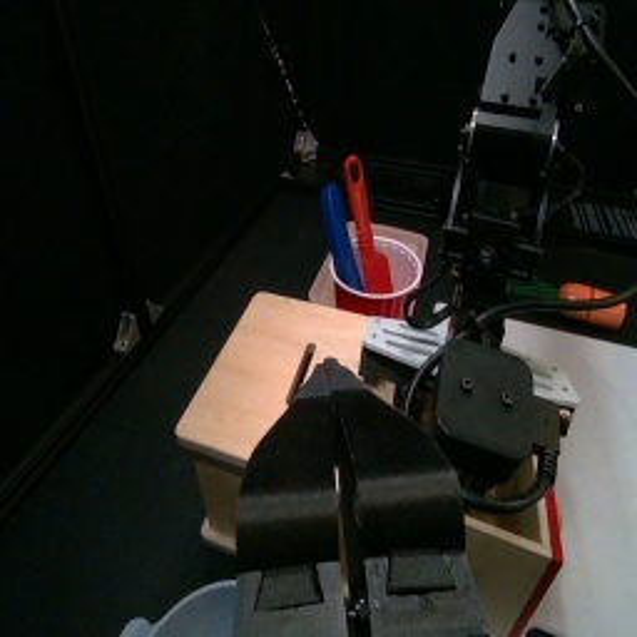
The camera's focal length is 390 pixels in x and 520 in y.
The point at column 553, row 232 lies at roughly 0.724 meters from the camera.
